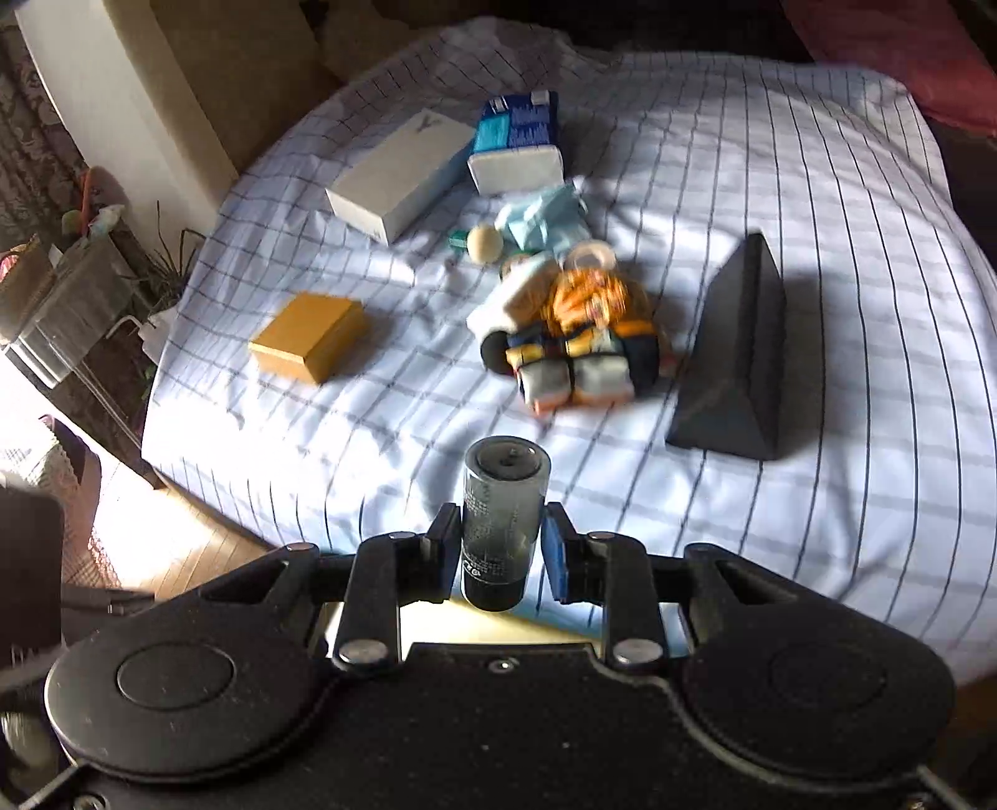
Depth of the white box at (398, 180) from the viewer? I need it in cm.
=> ~46.8 cm
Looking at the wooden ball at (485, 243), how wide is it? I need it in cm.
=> ~3.7 cm
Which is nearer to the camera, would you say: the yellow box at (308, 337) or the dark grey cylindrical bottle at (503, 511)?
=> the dark grey cylindrical bottle
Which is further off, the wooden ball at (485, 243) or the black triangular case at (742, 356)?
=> the wooden ball
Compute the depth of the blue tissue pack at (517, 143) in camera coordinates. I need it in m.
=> ~0.433 m
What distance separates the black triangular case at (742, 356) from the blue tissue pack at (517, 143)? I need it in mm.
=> ~350 mm
